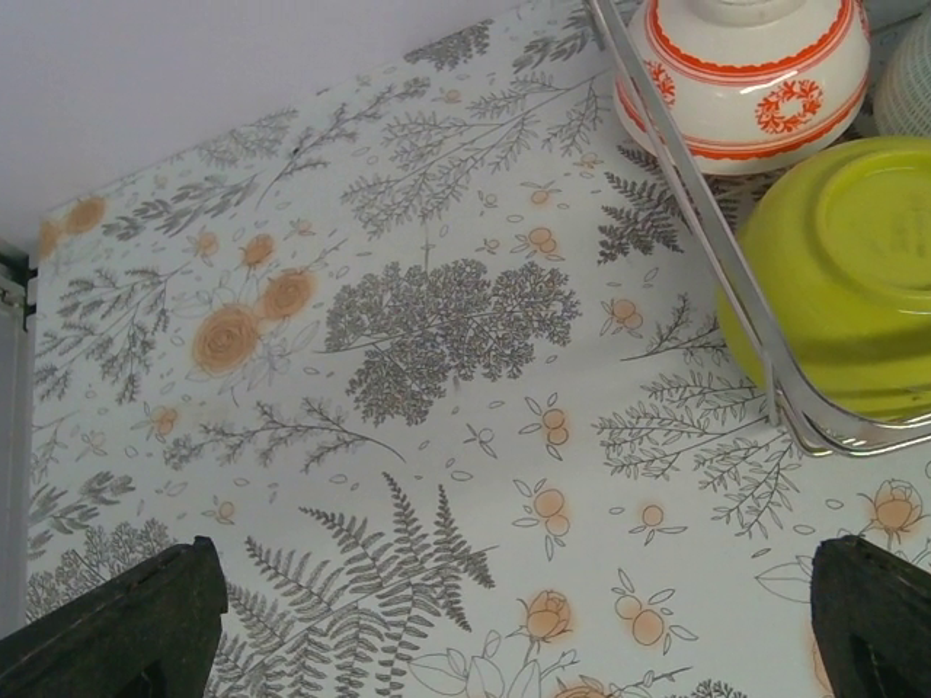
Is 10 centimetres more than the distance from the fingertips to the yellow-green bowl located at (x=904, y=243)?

No.

